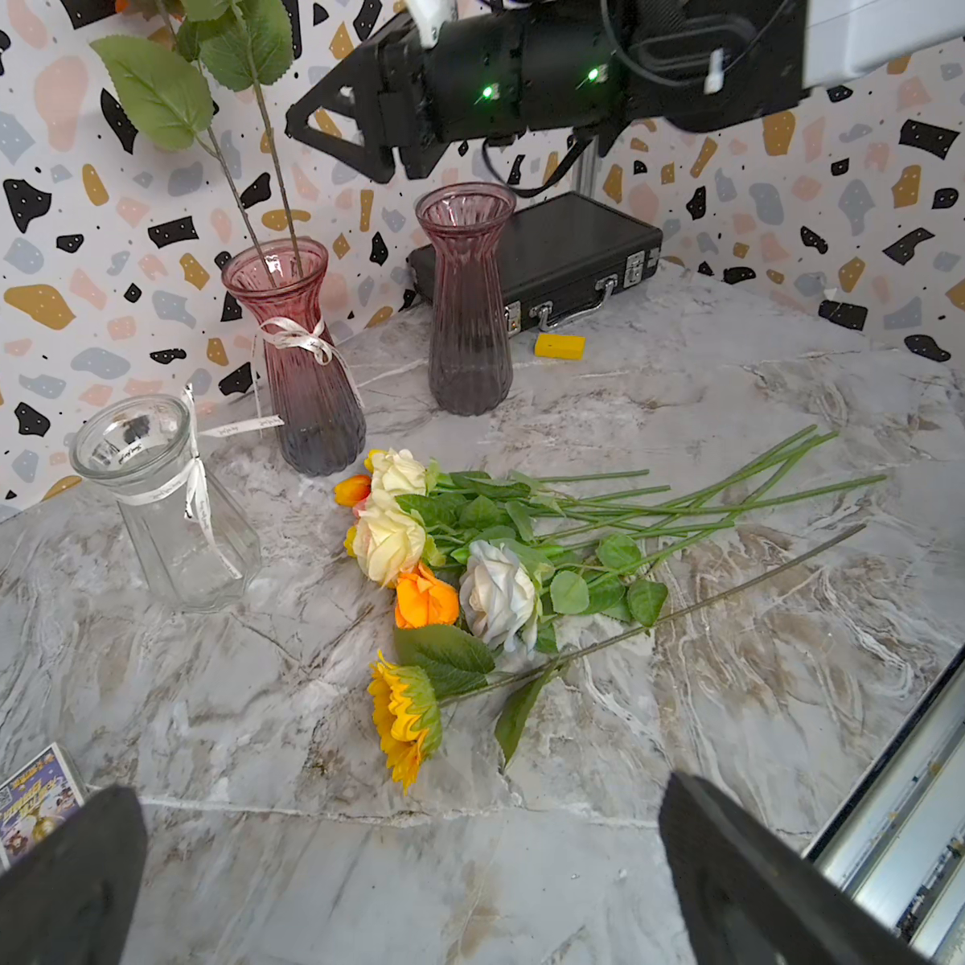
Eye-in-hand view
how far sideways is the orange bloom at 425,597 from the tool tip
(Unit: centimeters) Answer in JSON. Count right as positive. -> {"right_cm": 1.9}
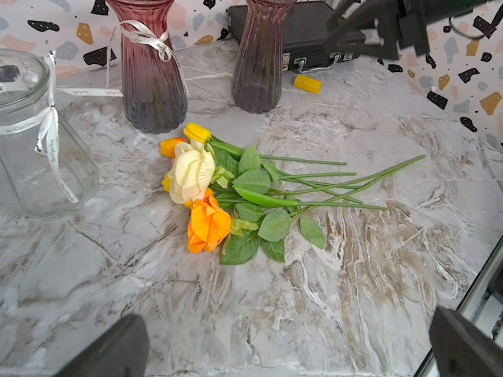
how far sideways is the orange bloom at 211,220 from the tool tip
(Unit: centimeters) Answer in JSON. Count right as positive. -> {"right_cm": -10.3}
